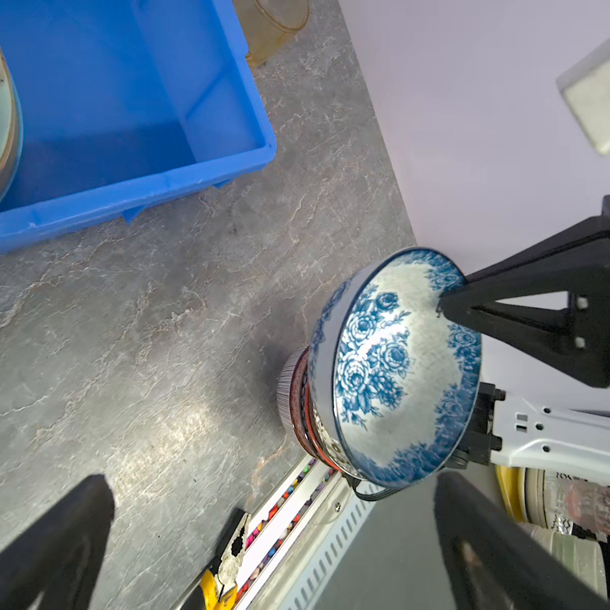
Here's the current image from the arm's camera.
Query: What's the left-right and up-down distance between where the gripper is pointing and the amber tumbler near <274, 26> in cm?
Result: 1.1 centimeters to the right, 15.4 centimeters up
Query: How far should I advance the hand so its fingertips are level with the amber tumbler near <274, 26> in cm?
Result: 31.2 centimeters
